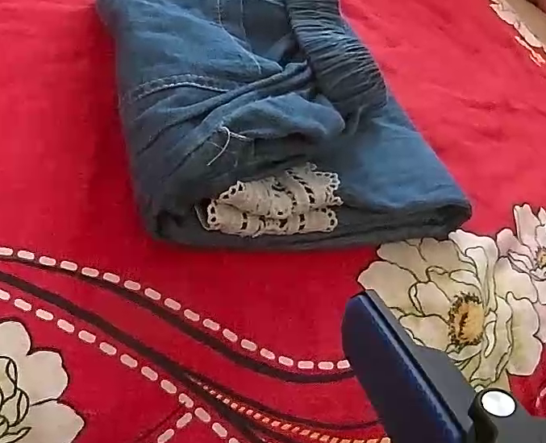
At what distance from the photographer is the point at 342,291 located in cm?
22.9

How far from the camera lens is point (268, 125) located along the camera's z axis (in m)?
0.195

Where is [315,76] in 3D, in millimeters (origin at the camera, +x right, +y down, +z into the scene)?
(23, -71, 242)

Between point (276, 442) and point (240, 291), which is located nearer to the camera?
point (276, 442)

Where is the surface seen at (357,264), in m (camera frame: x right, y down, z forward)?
(0.042, 0.021, 0.241)

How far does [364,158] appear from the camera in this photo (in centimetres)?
27.0

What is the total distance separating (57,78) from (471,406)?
0.814 feet

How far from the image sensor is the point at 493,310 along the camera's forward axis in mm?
254

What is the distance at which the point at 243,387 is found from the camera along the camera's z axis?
186mm

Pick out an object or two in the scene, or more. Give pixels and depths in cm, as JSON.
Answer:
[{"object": "blue denim pants", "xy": [260, 99], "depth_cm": 20.7}]

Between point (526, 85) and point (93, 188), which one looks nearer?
point (93, 188)

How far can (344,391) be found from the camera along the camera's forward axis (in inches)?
7.93

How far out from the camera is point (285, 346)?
202mm

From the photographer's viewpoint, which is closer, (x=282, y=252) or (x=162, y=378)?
(x=162, y=378)

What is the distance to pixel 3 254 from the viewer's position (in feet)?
0.575

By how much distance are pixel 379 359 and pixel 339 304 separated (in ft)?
0.395

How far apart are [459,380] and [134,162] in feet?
0.488

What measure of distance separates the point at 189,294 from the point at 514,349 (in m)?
0.180
